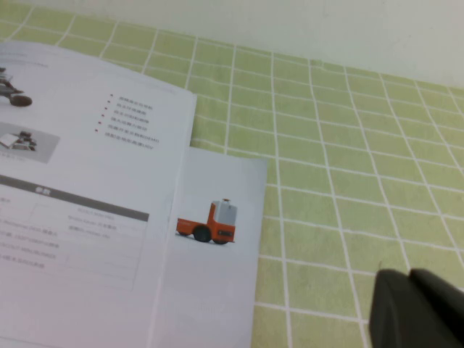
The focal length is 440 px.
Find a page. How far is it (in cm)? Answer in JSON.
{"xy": [205, 302], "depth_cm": 27.1}
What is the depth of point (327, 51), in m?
0.54
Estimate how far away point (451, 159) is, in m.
0.45
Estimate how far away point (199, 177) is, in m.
0.35
